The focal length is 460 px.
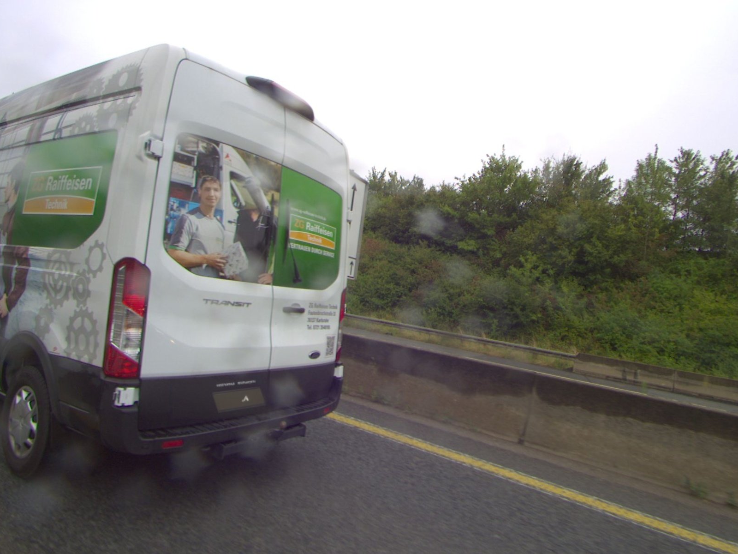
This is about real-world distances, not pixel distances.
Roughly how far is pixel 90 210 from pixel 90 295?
19.2 inches

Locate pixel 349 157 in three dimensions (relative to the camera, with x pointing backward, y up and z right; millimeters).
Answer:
(-3789, 946, -152)

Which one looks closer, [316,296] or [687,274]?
[316,296]

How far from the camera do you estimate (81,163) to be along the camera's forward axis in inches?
116

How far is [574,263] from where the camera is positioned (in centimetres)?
2923

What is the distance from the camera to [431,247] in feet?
117

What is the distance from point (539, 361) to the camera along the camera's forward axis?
21.9 m

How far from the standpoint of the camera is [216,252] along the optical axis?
2.74 meters

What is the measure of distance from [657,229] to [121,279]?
30.3m

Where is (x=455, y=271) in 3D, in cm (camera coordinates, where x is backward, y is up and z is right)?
(-3182, 40, 616)

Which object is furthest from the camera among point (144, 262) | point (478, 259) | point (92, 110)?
point (478, 259)

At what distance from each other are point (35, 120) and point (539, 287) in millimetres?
27813

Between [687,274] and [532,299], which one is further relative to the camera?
[687,274]

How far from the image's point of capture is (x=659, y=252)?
1206 inches

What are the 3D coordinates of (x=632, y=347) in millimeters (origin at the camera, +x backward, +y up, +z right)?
(-23576, -3643, 14133)

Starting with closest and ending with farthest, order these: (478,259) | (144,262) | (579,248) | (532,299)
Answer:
1. (144,262)
2. (532,299)
3. (579,248)
4. (478,259)

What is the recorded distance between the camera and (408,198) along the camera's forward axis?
3817 cm

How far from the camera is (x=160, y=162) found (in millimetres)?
2528

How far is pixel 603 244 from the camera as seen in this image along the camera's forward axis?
94.1 feet

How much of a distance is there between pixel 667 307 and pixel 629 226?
6355mm

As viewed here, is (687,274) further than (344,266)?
Yes

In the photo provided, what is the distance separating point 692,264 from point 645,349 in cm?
874

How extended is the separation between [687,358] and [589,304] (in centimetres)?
706
